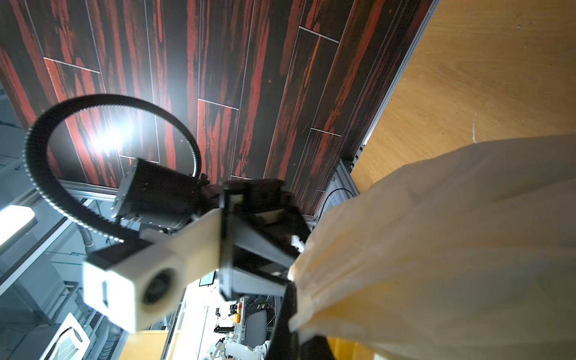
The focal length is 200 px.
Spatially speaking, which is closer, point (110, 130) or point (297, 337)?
point (297, 337)

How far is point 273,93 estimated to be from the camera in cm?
57.7

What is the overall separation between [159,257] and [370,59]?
630 millimetres

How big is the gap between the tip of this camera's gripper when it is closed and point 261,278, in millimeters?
64

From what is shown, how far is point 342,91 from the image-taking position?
59.3 centimetres

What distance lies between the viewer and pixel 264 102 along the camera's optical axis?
58.9cm

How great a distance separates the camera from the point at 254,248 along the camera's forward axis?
0.492 feet

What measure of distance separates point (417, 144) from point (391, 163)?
75 mm

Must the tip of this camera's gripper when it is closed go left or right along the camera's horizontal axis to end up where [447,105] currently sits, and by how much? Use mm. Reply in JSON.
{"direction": "right", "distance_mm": 280}

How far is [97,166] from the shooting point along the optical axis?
67.1 cm

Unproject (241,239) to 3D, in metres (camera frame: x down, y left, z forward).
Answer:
(0.043, 0.038, 0.153)

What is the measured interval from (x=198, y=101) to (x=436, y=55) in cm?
58.3

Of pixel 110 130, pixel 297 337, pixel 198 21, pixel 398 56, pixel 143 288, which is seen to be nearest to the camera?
pixel 297 337

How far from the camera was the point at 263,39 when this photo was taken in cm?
50.0

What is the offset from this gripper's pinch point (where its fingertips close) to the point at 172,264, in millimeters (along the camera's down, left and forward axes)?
(-4, 75, 23)

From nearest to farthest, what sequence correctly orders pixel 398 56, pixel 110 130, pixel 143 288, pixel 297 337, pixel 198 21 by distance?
pixel 297 337 → pixel 143 288 → pixel 198 21 → pixel 398 56 → pixel 110 130

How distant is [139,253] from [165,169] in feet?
0.320

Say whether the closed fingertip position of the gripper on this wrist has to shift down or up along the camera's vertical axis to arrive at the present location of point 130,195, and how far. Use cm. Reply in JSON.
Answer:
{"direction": "up", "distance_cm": 3.8}

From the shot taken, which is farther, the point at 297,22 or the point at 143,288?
the point at 297,22

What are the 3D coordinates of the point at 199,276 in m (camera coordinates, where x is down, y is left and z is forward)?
(0.068, 0.068, 0.149)

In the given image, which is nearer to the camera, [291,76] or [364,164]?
[291,76]

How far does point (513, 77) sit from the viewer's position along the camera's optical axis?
0.279 metres

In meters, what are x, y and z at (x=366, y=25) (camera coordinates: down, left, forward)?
(-0.359, -0.188, 0.506)

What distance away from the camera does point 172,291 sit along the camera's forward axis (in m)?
0.118

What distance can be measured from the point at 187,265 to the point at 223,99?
0.526 metres

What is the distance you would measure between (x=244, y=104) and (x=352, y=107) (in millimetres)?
330

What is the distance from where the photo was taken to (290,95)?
1.920ft
